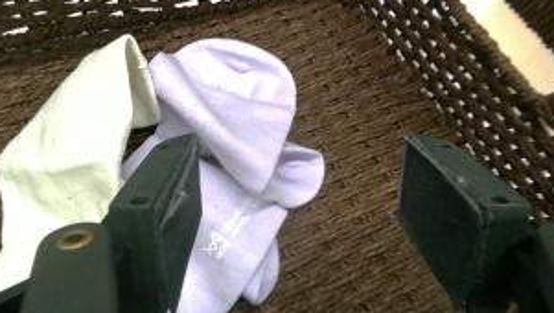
the surface at [540, 89] camera range (mm) = 231
the surface at [78, 70] camera range (mm) = 184
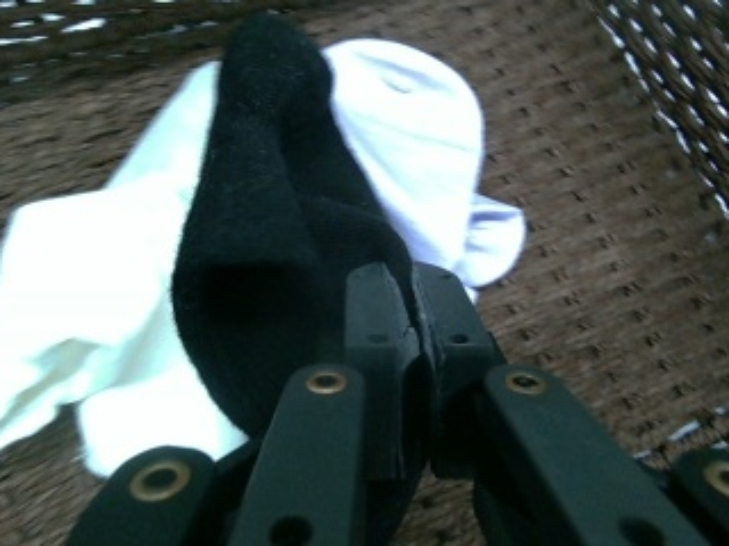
the white sock near [62, 290] camera range (mm) = 136
the brown wicker basket near [620, 228] camera range (mm) = 229
